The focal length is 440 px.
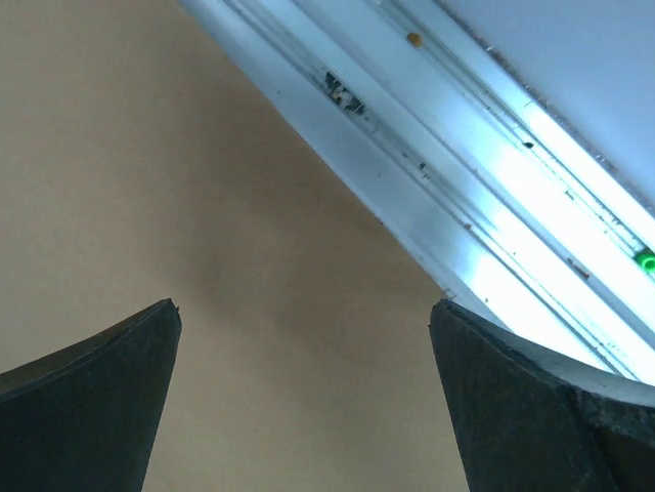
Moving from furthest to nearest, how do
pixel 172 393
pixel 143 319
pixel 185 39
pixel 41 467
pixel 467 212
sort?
pixel 172 393, pixel 467 212, pixel 185 39, pixel 143 319, pixel 41 467

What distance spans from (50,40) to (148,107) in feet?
0.163

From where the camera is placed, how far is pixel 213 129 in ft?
0.572

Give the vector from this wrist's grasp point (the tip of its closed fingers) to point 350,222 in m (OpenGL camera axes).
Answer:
(0.017, 0.029, -0.029)

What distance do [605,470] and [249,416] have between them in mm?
174

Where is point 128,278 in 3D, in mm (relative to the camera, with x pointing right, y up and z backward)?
(-93, -15, -201)

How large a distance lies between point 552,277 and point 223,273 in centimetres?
14.0

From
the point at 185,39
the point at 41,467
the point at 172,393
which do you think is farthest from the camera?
the point at 172,393

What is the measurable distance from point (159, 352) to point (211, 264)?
2.75 inches

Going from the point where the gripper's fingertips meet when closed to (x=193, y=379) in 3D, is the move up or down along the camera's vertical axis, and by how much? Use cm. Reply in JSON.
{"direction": "down", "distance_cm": 4.5}

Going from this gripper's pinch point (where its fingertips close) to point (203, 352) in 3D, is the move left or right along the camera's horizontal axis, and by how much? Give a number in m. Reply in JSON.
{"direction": "left", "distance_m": 0.050}

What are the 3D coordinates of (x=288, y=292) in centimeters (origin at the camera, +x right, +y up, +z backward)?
(-1.7, -2.0, -18.9)

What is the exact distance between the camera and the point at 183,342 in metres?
0.206

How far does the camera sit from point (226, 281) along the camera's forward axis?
0.192 meters

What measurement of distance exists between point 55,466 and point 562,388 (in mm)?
87

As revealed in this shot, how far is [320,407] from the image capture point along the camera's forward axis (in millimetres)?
202

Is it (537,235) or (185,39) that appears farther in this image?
(537,235)

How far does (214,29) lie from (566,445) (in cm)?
18.1

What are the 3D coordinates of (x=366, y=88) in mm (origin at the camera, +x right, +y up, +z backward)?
(16, 64, -181)

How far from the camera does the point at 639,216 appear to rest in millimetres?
203

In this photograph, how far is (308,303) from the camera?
0.619 feet

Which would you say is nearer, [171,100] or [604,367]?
[171,100]

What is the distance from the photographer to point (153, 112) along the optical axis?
0.579ft

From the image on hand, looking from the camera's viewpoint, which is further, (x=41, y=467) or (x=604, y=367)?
(x=604, y=367)

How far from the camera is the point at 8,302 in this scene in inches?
8.59

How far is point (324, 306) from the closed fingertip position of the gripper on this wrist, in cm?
4.0

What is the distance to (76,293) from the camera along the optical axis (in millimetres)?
209
